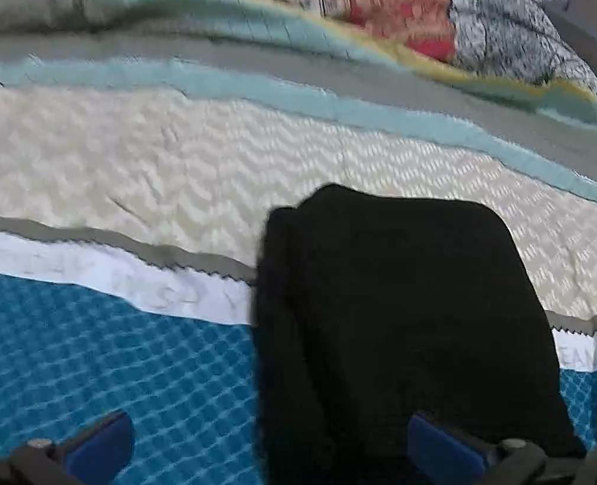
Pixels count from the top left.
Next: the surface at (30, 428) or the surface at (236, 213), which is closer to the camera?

The nearer to the camera, of the surface at (30, 428) and the surface at (236, 213), is the surface at (30, 428).

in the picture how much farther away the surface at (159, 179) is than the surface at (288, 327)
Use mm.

The distance from the camera to the surface at (159, 179) minus the distance to the surface at (288, 327) comes out to 111 millimetres.

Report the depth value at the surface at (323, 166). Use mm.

The range from the camera to the surface at (323, 166) is 434 millimetres.

